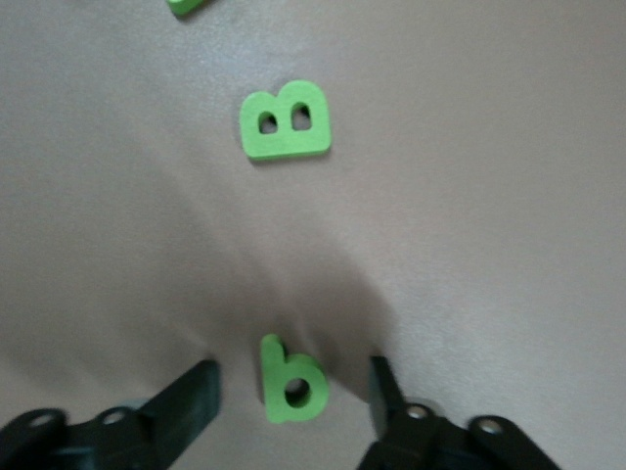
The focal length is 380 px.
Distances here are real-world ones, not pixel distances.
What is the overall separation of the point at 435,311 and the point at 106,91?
0.147 m

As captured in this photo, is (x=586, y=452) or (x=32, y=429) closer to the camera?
(x=32, y=429)

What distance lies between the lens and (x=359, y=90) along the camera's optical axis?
140 mm

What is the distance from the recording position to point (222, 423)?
14.9 centimetres

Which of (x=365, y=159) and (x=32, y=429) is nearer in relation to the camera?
(x=32, y=429)

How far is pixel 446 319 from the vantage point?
151mm

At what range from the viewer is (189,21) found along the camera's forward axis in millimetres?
133

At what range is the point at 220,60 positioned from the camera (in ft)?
0.442

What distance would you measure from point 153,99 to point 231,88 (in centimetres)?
2.8

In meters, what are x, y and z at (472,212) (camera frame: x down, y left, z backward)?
(-0.010, -0.061, -0.148)

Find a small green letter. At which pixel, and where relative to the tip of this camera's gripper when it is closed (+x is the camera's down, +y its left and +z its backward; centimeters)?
[290,380], offset (-0.7, 0.0, 1.6)

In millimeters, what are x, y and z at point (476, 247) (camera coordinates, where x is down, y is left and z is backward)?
(3, -63, -149)

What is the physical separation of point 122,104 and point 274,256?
0.076 meters

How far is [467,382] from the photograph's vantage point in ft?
0.508

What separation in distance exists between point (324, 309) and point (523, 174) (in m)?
0.094

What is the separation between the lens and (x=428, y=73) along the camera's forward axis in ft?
0.463

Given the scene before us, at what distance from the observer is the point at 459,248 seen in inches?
5.86

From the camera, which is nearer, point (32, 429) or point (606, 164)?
point (32, 429)
